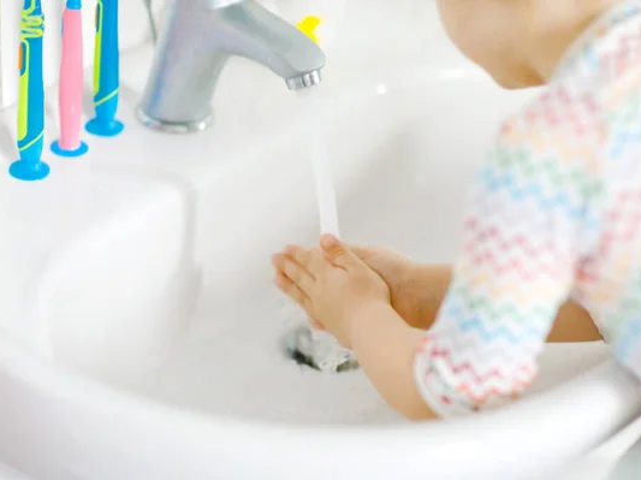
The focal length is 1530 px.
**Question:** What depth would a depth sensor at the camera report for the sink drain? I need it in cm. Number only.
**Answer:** 106.1

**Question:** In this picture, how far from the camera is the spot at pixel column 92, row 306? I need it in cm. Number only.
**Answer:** 92.9

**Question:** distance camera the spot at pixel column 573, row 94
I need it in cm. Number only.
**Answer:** 80.5

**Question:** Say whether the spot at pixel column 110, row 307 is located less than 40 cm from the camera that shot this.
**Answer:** no

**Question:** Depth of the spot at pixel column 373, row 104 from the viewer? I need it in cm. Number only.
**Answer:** 112.7

